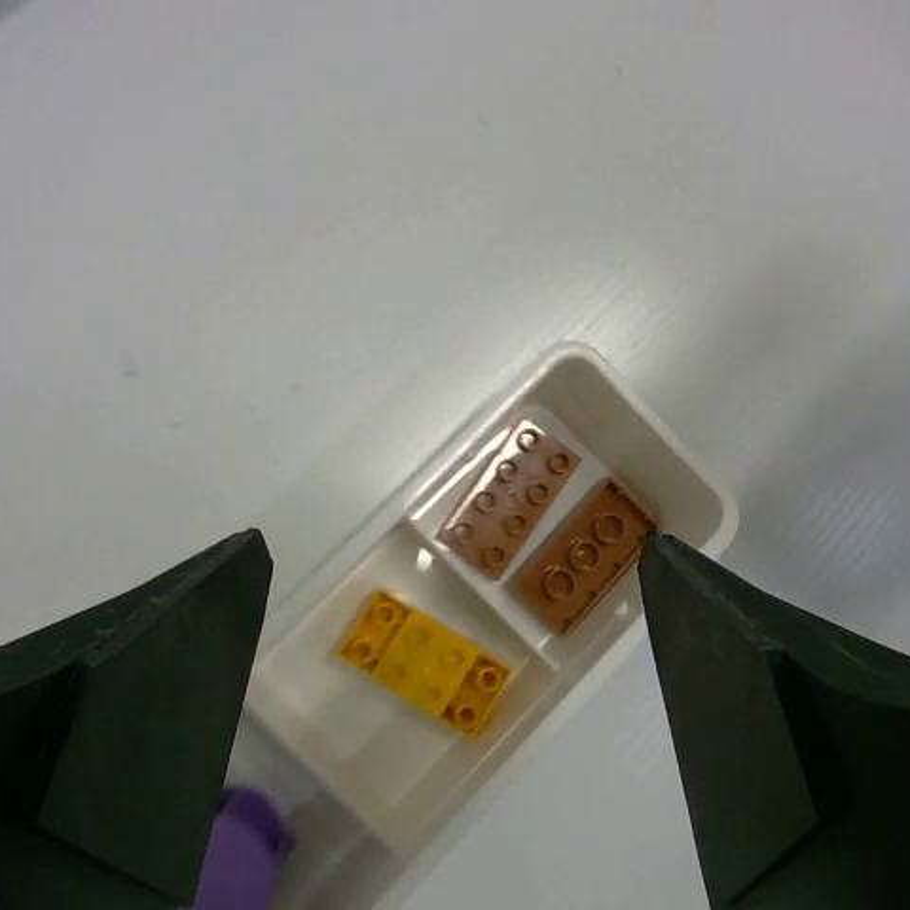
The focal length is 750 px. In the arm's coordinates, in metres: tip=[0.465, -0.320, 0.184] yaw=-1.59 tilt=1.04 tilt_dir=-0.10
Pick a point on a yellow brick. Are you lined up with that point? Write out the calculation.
Yellow brick: pixel (425, 662)
Going straight down, the gripper lands at: (415, 565)
Error right in the image ≈ 0.003 m
Error up in the image ≈ -0.037 m
Image right, in the arm's axes = (cos(yaw), sin(yaw)) = (cos(-1.59), sin(-1.59)) = (-0.019, -1.000)
Image up, in the arm's axes = (-sin(yaw), cos(yaw)) = (1.000, -0.019)
Move = error right × image right + error up × image up = 0.003 × (-0.019, -1.000) + (-0.037) × (1.000, -0.019) = (-0.037, -0.002) m
Goal = tip + move = (0.465, -0.320) + (-0.037, -0.002) = (0.428, -0.322) m
Length of the move = √((-0.037)² + (-0.002)²) = 0.037 m
Lined up (within 0.02 m)? 0.037 ≥ 0.02, so no
